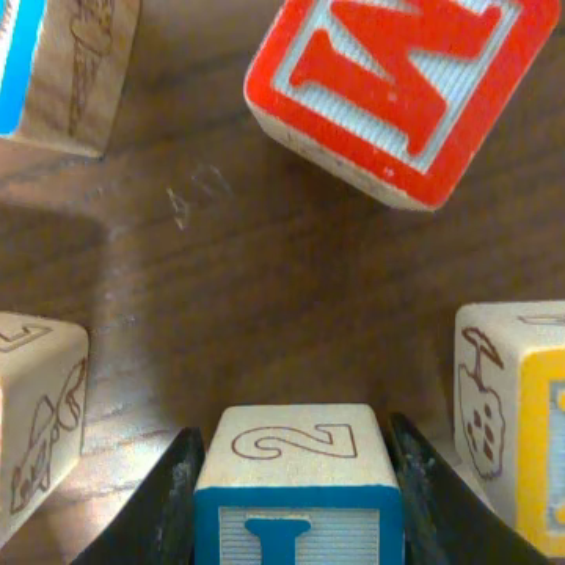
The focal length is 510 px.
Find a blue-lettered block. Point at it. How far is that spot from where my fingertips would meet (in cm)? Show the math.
Where the fingertips would meet: pixel (279, 467), depth ≈ 9.5 cm
Blue-lettered block: pixel (295, 495), depth ≈ 7.0 cm
Forward = object depth − fingertip depth = 7.0 − 9.5 = -2.5 cm
Right of the fingertips ≈ 0.2 cm
Down from the fingertips ≈ -0.5 cm
Straight-line distance = √(forward² + right² + down²) = √((-2.5)² + 0.2² + (-0.5)²) = 2.6 cm
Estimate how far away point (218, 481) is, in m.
0.072
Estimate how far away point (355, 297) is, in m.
0.099
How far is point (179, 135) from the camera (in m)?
0.096
